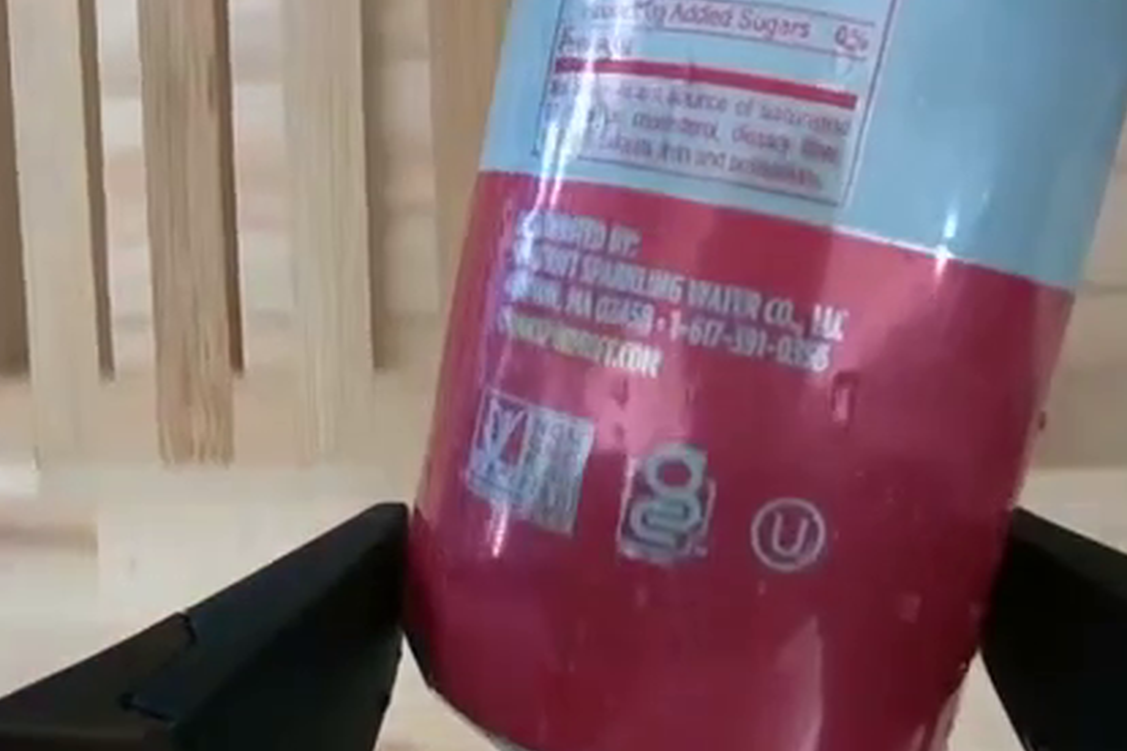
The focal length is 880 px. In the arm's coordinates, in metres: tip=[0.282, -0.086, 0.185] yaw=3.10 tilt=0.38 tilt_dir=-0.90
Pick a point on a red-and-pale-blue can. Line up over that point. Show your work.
Red-and-pale-blue can: pixel (771, 355)
Where the gripper would land: (696, 531)
Offset right in the image: about 0.011 m
Offset up in the image: about 0.023 m
Image right, in the arm's axes = (cos(yaw), sin(yaw)) = (cos(3.10), sin(3.10)) = (-0.999, 0.042)
Image up, in the arm's axes = (-sin(yaw), cos(yaw)) = (-0.042, -0.999)
Move = offset right * image right + offset up * image up = 0.011 * (-0.999, 0.042) + 0.023 * (-0.042, -0.999) = (-0.012, -0.023) m
Goal = tip + move = (0.282, -0.086) + (-0.012, -0.023) = (0.270, -0.109) m
Length of the move = sqrt((-0.012)^2 + (-0.023)^2) = 0.026 m
Lined up before the move (within 0.02 m)? 0.026 >= 0.02, so no
